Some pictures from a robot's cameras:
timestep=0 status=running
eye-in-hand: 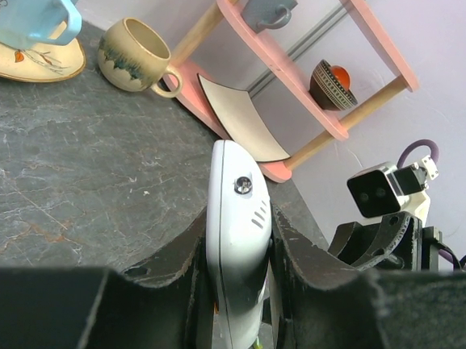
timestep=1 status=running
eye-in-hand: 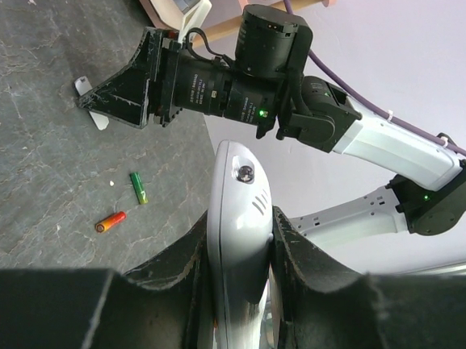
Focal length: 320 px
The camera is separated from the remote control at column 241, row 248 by 3.7 in.
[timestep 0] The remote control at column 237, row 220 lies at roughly 3.5 in from the camera.
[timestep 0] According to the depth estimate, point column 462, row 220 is 25.8 in from the camera.
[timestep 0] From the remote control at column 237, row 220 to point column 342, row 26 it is 35.4 in.
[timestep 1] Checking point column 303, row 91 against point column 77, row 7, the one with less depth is point column 303, row 91.
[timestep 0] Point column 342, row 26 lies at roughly 32.7 in from the camera.
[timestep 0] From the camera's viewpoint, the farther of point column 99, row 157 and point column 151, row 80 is point column 151, row 80.
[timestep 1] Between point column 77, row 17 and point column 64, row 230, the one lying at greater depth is point column 77, row 17.
